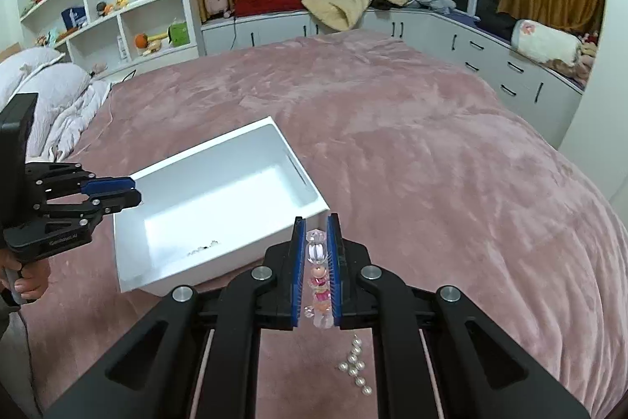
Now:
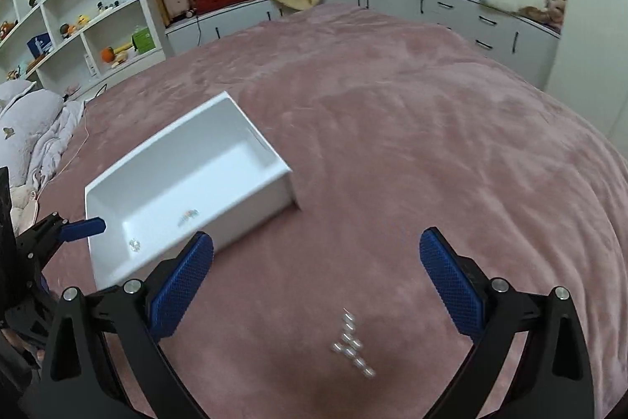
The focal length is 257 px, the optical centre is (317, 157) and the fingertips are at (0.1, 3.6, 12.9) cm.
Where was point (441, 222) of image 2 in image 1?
[448, 267]
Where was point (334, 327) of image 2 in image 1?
[343, 348]
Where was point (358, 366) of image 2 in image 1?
[359, 384]
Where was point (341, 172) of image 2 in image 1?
[365, 209]
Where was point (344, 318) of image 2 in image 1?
[353, 343]
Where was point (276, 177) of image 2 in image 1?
[315, 212]
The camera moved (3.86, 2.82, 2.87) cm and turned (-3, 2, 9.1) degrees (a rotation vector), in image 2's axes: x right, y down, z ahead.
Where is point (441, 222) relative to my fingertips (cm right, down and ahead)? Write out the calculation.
Match in image 1: (448, 267)
Lens distortion: too large to triangulate
Depth ≈ 30.1 cm
Right of the camera ≈ 16.2 cm
Down from the camera ≈ 8.4 cm
Offset = (right, down, depth) - fingertips = (16.2, 8.4, 30.1) - (0.1, 3.6, 12.9) = (16.1, 4.8, 17.2) cm
If I closed now, would that point be between the fingertips? no
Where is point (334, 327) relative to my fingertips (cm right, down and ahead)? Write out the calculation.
Match in image 1: (343, 348)
Lens distortion: too large to triangulate
Depth ≈ 23.5 cm
Right of the camera ≈ 1.8 cm
Down from the camera ≈ 18.5 cm
Offset = (right, down, depth) - fingertips = (1.8, 18.5, 23.5) - (0.1, 3.6, 12.9) = (1.7, 14.9, 10.6) cm
If I closed now, would that point be between the fingertips? no
